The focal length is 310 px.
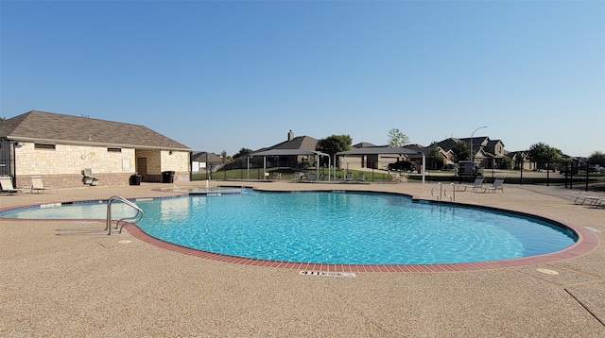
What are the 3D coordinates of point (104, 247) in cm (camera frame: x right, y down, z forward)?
(-390, 155, 620)

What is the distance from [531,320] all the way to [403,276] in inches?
64.3

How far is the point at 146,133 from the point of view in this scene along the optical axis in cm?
2750

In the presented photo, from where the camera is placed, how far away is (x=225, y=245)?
8.45 m

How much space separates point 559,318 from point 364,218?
8733mm

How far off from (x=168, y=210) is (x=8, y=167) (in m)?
11.1

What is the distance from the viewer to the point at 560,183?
2555 cm

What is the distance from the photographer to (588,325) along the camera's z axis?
319cm

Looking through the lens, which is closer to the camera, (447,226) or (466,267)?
(466,267)

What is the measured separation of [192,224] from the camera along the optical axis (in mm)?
10922

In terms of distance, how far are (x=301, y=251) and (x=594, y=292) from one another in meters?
5.40

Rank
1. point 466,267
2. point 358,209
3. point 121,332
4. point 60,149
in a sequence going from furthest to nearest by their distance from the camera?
point 60,149 > point 358,209 > point 466,267 > point 121,332

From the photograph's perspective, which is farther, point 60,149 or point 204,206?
point 60,149

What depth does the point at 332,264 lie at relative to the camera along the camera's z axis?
524cm

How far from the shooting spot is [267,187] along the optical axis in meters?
22.5

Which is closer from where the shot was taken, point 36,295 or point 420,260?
point 36,295

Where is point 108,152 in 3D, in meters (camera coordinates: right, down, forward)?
(-13.86, -1.18, 22.47)

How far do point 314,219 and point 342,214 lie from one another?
153 centimetres

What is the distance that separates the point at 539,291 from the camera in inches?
160

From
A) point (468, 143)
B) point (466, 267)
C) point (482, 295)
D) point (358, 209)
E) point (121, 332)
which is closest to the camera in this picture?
point (121, 332)

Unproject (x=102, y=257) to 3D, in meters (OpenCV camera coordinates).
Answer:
(-3.53, 1.56, 5.57)

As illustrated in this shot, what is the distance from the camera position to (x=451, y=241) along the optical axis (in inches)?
344

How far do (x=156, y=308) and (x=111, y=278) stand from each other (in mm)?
1414
